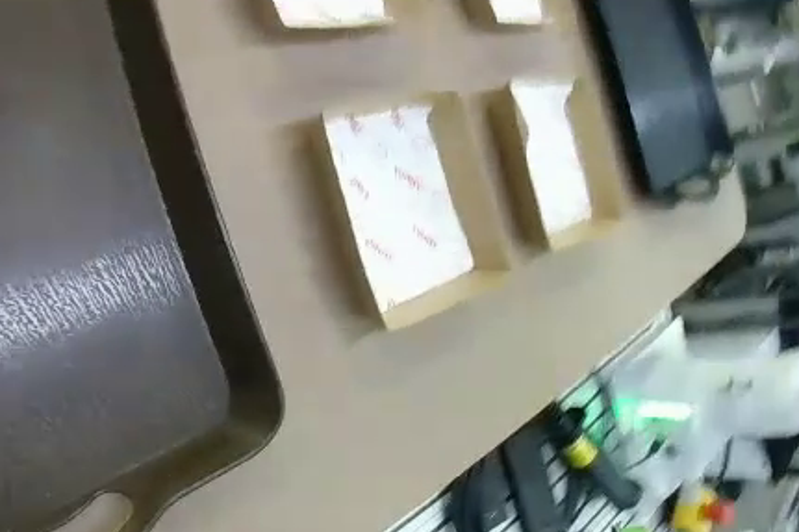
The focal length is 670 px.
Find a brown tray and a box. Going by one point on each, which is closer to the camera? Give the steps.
Brown tray: at (56, 360), depth ≈ 29.9 cm
Box: at (423, 234), depth ≈ 47.9 cm
Compare the depths: 29.9 < 47.9
Closer to the camera: brown tray
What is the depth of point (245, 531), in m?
0.372
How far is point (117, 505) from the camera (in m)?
0.316
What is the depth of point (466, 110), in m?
0.517
